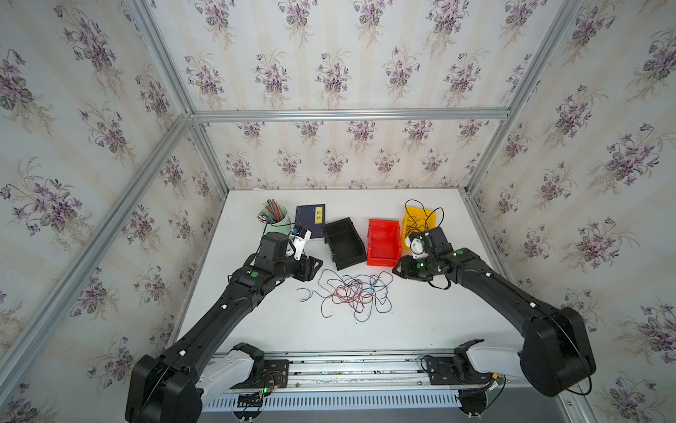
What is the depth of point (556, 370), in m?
0.404
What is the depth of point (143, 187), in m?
0.703
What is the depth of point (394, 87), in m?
0.931
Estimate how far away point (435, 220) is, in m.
1.036
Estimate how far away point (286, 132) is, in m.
1.061
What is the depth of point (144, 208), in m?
0.764
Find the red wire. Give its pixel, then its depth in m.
(358, 295), 0.892 m
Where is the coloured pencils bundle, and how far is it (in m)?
(271, 212), 0.973 m
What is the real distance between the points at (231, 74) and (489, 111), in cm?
93.4
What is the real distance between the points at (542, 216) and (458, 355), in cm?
56.0
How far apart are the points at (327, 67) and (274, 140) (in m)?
0.362
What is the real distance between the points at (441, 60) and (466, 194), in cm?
64.3
